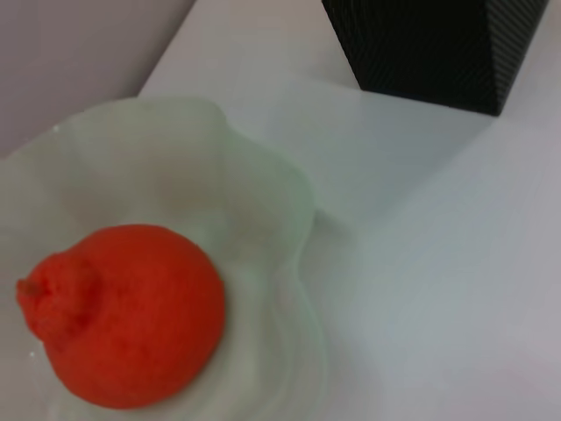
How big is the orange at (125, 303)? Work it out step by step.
Real size ≈ 7.9 cm
Edge pixels: (86, 237), (177, 391)
Size in the image = √((177 − 86)² + (391 − 237)²) = 179 px
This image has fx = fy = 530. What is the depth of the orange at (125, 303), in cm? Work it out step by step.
Distance from the camera = focal length × real size / size in the image = 530 × 7.9 / 179 = 23.4 cm
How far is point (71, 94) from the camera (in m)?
0.314
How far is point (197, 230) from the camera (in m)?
0.284
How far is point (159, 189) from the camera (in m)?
0.284
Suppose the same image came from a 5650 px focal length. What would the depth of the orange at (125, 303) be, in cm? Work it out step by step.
Distance from the camera = focal length × real size / size in the image = 5650 × 7.9 / 179 = 249.4 cm
